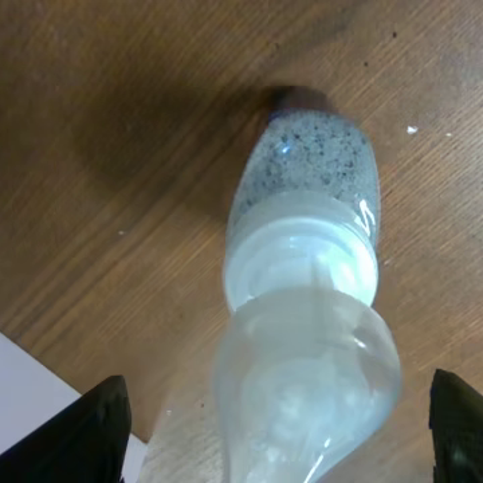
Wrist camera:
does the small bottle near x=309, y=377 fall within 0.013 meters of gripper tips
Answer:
no
